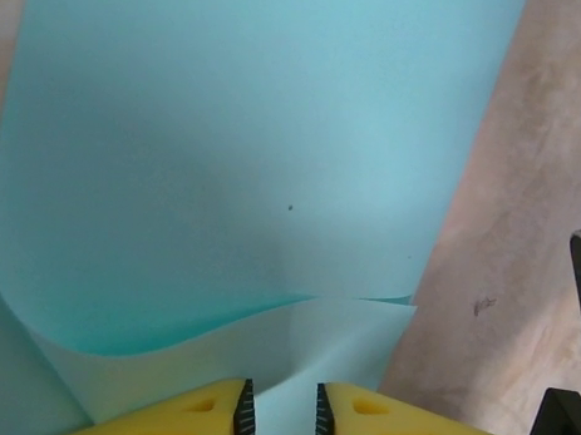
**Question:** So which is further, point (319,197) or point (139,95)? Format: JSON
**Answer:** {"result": "point (319,197)"}

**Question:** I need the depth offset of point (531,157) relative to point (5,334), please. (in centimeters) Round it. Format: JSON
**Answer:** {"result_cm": 9}

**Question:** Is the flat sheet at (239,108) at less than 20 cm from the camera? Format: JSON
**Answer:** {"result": true}

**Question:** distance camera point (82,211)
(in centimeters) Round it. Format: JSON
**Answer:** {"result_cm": 6}

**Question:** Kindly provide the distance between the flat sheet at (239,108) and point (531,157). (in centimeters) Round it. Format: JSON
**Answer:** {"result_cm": 11}

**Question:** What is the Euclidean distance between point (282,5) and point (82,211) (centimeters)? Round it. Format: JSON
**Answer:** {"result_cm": 4}

